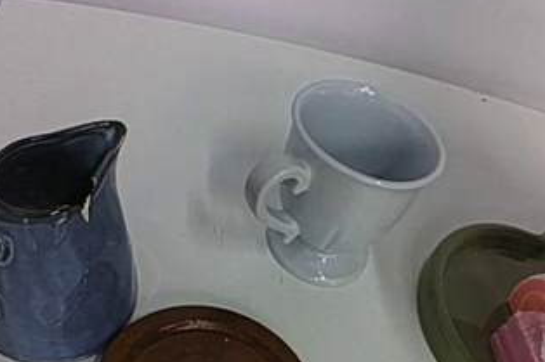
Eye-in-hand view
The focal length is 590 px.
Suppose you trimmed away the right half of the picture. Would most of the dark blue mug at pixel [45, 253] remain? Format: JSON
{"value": "yes"}
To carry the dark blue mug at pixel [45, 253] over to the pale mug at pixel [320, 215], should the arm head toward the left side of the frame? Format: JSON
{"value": "no"}
